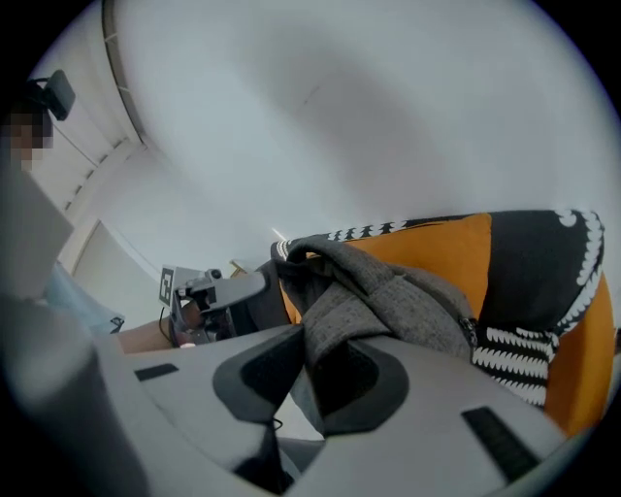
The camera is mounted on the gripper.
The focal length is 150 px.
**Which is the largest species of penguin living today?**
The emperor penguin is the largest living species of penguin.

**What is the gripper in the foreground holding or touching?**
A dark grey piece of fabric.

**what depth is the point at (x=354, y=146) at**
10.5in

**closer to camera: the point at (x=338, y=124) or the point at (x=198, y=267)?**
The point at (x=338, y=124)

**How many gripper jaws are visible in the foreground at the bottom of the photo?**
There are two gripper jaws in the foreground.

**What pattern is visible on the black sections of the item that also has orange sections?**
The black sections bear white, jagged, leaf-like markings arranged in rows.

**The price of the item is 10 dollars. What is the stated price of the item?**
10 dollars.

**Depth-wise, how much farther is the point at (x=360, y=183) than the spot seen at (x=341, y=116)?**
4.2in

